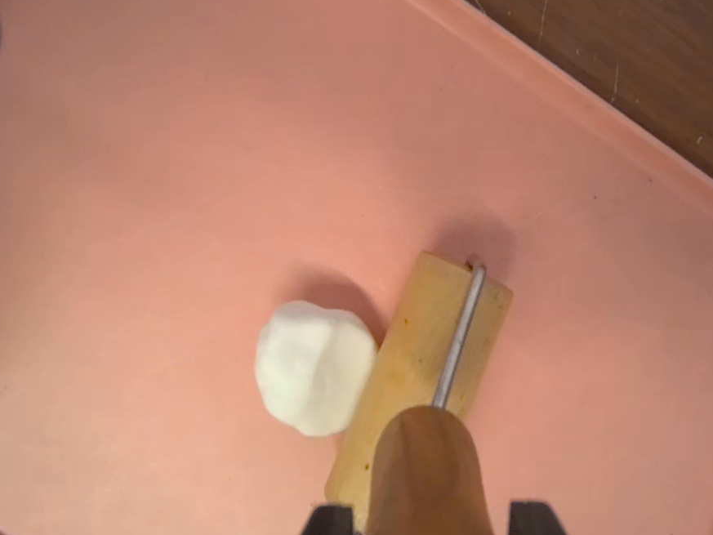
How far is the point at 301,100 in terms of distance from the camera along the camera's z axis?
228 millimetres

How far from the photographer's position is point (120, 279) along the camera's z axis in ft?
0.752

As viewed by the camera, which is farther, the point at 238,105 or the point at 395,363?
the point at 238,105

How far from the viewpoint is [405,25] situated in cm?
22.7

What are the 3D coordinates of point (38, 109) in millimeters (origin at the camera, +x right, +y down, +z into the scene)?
(-124, -59, 224)

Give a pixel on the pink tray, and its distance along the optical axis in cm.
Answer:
[189, 69], 22.5 cm

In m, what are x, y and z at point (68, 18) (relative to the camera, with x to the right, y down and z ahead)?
(-0.113, -0.093, 0.223)

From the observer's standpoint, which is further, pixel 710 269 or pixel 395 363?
pixel 710 269

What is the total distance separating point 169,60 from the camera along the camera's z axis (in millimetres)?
225

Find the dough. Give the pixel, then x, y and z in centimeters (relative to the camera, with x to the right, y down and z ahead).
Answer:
(315, 380), at (-1.4, 4.1, 22.1)

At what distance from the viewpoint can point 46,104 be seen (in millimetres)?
224

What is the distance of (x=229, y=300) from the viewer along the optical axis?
0.231 metres

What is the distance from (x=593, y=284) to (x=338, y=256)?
11.3 centimetres

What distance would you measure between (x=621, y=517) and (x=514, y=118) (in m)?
0.172

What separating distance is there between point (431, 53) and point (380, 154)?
47 mm

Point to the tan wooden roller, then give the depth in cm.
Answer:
(434,351), 20.1 cm

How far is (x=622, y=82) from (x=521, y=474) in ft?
0.552

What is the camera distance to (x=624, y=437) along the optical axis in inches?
9.47

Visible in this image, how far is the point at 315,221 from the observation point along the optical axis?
0.230m
